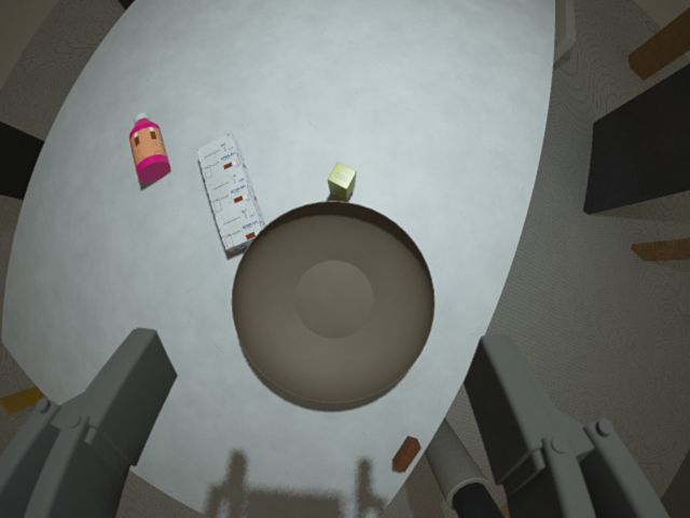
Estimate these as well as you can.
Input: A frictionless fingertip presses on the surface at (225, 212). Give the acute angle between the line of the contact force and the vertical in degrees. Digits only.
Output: 0
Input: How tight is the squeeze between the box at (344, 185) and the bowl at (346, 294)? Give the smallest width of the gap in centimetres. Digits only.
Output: 1.7
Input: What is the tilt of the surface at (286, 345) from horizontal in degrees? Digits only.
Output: 30
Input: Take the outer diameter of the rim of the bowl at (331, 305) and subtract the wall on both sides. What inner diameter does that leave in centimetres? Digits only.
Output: 25.6
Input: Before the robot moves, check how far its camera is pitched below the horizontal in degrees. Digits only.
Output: 88
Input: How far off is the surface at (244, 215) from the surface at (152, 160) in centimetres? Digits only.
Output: 18.7
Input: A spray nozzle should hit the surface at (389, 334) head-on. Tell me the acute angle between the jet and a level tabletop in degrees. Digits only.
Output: 61
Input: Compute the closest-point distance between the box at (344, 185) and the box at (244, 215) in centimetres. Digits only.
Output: 10.7
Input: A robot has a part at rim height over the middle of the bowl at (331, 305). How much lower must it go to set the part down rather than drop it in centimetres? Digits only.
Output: 7.2
